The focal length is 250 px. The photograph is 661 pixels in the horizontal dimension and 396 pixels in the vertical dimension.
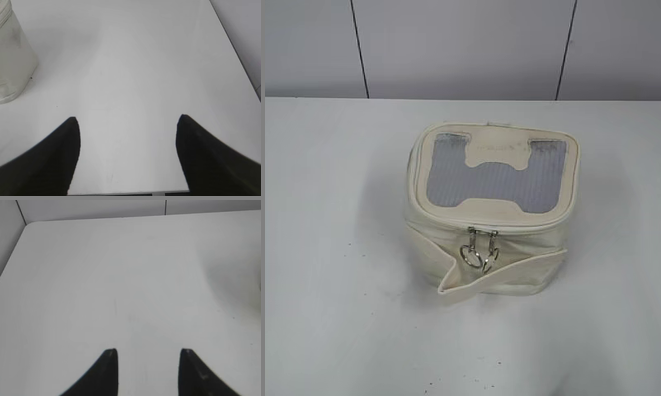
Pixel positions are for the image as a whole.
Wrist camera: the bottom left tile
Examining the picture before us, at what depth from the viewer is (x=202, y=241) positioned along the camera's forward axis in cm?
59.3

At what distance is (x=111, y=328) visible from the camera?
0.432 metres

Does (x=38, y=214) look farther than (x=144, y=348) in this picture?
Yes

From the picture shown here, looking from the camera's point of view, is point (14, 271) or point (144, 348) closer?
point (144, 348)

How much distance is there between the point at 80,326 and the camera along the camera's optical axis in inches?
17.32

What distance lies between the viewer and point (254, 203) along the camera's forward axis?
28.35 inches

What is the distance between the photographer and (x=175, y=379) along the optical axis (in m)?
0.359

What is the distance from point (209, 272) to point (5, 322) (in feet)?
1.314

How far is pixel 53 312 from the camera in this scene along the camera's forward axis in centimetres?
46.8

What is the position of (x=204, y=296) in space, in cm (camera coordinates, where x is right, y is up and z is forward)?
(14.0, 0.3, 47.0)

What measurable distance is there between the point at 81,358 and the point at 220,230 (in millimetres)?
457

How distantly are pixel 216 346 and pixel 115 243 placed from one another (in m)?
0.345

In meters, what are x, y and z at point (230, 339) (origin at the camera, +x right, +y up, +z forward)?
(0.161, -0.066, 0.401)

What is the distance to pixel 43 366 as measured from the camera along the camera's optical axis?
392 mm

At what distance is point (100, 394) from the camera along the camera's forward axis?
8.4 centimetres

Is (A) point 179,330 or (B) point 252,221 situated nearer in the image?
(A) point 179,330

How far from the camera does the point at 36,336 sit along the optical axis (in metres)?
0.434

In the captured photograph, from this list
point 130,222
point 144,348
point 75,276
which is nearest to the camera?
point 144,348

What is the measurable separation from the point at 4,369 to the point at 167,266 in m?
0.352

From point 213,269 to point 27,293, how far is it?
378mm

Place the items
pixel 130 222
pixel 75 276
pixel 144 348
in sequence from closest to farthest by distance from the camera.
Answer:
pixel 144 348 → pixel 75 276 → pixel 130 222

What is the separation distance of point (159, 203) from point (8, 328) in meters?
0.493

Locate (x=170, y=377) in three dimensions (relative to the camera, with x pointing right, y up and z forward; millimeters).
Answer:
(59, -115, 363)
